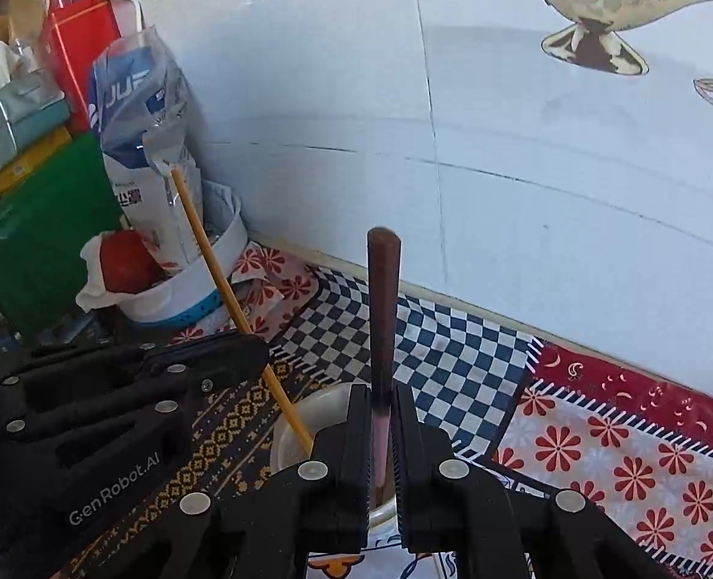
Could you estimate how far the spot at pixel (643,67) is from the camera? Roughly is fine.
12 cm
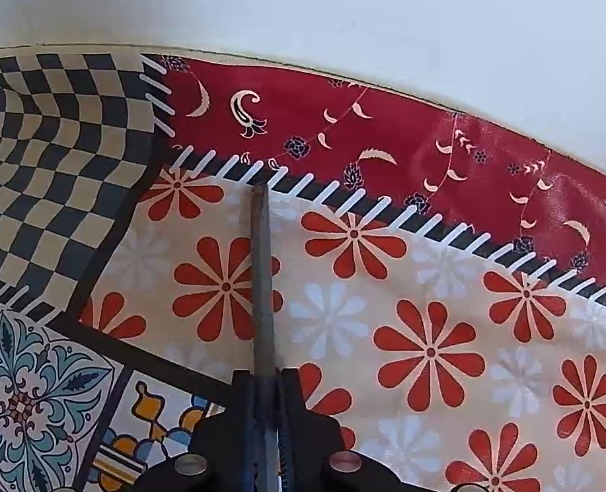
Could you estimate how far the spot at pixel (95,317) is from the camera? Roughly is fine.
13 cm
